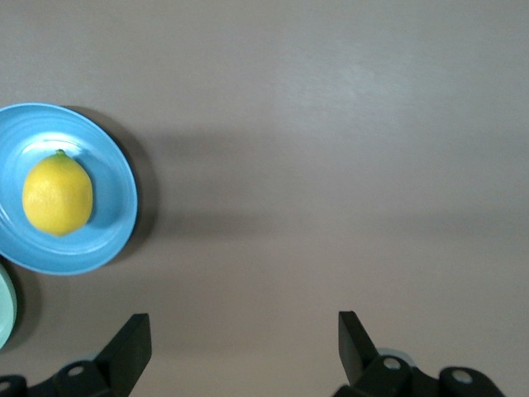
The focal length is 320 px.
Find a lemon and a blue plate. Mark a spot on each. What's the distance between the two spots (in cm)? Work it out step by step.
Lemon: at (58, 196), depth ~ 32.2 cm
Blue plate: at (35, 130), depth ~ 35.4 cm
Difference in the image plane ~ 8.8 cm
Depth difference = 35.4 - 32.2 = 3.2 cm
Straight-line distance = sqrt(difference in the image plane**2 + depth difference**2) = sqrt(8.8**2 + 3.2**2) = 9.4 cm
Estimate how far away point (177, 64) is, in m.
0.345
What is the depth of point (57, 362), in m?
0.441
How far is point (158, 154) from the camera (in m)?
0.370
